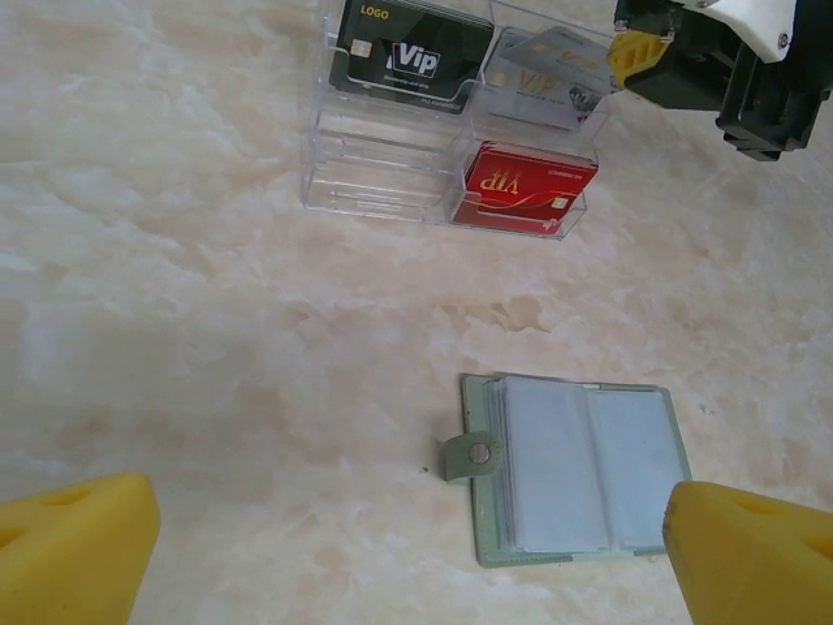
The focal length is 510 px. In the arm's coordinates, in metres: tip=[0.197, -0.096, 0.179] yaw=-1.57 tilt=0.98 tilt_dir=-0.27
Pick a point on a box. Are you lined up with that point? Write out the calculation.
Box: pixel (378, 176)
Spot straight below the gripper: (274, 545)
Offset right in the image: about 0.041 m
Offset up in the image: about 0.231 m
Image right, in the arm's axes = (cos(yaw), sin(yaw)) = (cos(-1.57), sin(-1.57)) = (0.001, -1.000)
Image up, in the arm's axes = (-sin(yaw), cos(yaw)) = (1.000, 0.001)
Move = offset right * image right + offset up * image up = 0.041 * (0.001, -1.000) + 0.231 * (1.000, 0.001) = (0.231, -0.041) m
Goal = tip + move = (0.197, -0.096) + (0.231, -0.041) = (0.428, -0.137) m
Distance to move = sqrt(0.231^2 + (-0.041)^2) = 0.235 m
Lined up (within 0.02 m)? 0.235 >= 0.02, so no
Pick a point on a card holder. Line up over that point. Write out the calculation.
Card holder: pixel (586, 469)
Spot straight below the gripper: (274, 545)
Offset right in the image: about 0.175 m
Offset up in the image: about 0.044 m
Image right, in the arm's axes = (cos(yaw), sin(yaw)) = (cos(-1.57), sin(-1.57)) = (0.001, -1.000)
Image up, in the arm's axes = (-sin(yaw), cos(yaw)) = (1.000, 0.001)
Move = offset right * image right + offset up * image up = 0.175 * (0.001, -1.000) + 0.044 * (1.000, 0.001) = (0.044, -0.175) m
Goal = tip + move = (0.197, -0.096) + (0.044, -0.175) = (0.241, -0.271) m
Distance to move = sqrt(0.044^2 + (-0.175)^2) = 0.180 m
Lined up before moving (within 0.02 m)? 0.180 >= 0.02, so no
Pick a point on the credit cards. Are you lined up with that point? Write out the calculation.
Credit cards: pixel (410, 52)
Spot straight below the gripper: (274, 545)
Offset right in the image: about 0.035 m
Offset up in the image: about 0.260 m
Image right, in the arm's axes = (cos(yaw), sin(yaw)) = (cos(-1.57), sin(-1.57)) = (0.001, -1.000)
Image up, in the arm's axes = (-sin(yaw), cos(yaw)) = (1.000, 0.001)
Move = offset right * image right + offset up * image up = 0.035 * (0.001, -1.000) + 0.260 * (1.000, 0.001) = (0.260, -0.035) m
Goal = tip + move = (0.197, -0.096) + (0.260, -0.035) = (0.457, -0.131) m
Distance to move = sqrt(0.260^2 + (-0.035)^2) = 0.262 m
Lined up (within 0.02 m)? 0.262 >= 0.02, so no
